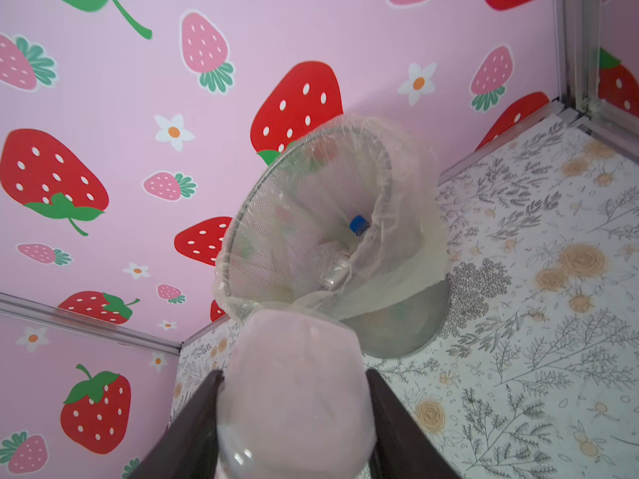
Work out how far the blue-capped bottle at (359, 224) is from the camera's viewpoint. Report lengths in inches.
I'd say 19.9 inches.
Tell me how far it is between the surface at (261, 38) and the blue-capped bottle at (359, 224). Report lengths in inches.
Roughly 12.4 inches.
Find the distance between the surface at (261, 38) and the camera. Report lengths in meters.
Approximately 0.367 meters.
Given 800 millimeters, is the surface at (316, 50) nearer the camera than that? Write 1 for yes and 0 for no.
1
